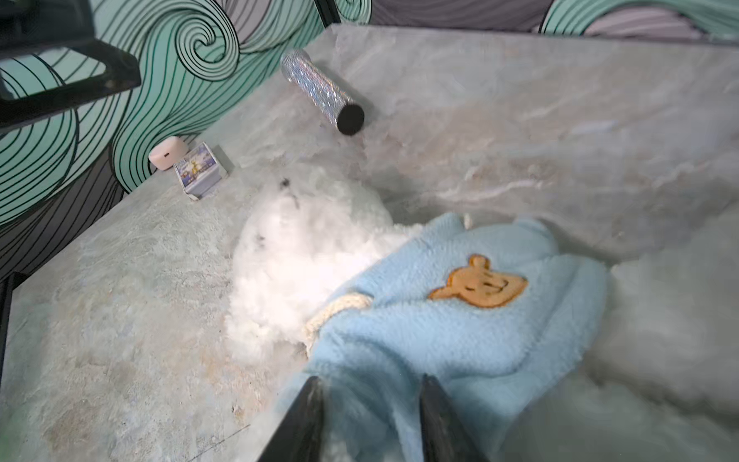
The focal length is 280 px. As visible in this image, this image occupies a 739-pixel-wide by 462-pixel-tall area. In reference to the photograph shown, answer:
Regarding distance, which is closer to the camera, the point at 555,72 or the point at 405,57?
the point at 555,72

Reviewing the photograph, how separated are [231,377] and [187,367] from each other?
0.179ft

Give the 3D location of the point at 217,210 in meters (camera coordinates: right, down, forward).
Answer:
(-0.198, -0.026, 0.368)

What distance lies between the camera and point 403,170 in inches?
11.50

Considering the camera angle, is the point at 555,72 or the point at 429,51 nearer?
the point at 555,72

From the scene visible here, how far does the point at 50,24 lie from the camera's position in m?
0.086

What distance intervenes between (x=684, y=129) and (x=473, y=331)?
0.259m

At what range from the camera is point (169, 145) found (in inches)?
18.32

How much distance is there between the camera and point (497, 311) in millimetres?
106

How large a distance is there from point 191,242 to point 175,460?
0.216 m

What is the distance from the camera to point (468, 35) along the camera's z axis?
0.392 m

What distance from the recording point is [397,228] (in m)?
0.160

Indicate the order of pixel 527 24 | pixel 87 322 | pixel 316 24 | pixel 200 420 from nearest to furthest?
pixel 200 420 → pixel 87 322 → pixel 527 24 → pixel 316 24

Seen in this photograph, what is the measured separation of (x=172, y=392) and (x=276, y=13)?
62.4 cm

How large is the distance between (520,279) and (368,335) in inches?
2.59

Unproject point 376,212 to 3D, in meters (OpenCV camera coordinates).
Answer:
(0.005, -0.010, 0.168)

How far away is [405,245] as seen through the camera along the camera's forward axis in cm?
14.3

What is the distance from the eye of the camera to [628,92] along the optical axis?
251mm

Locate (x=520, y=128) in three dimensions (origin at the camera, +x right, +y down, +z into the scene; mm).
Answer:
(147, -93, 271)

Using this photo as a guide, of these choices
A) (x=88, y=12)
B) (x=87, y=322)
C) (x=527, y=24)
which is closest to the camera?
(x=88, y=12)

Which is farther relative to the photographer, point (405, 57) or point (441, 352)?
point (405, 57)

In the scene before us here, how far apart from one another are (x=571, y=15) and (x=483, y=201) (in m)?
0.282

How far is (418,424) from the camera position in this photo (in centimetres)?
8.9
